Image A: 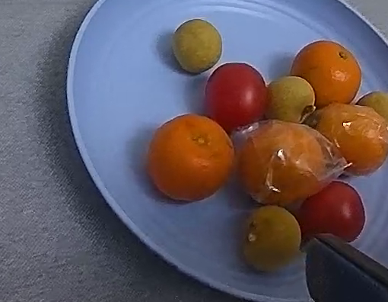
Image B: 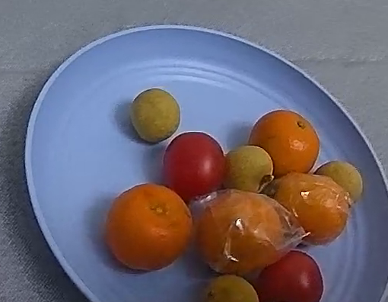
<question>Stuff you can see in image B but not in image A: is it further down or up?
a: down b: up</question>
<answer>b</answer>
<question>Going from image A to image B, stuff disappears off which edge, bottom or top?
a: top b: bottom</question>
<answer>b</answer>
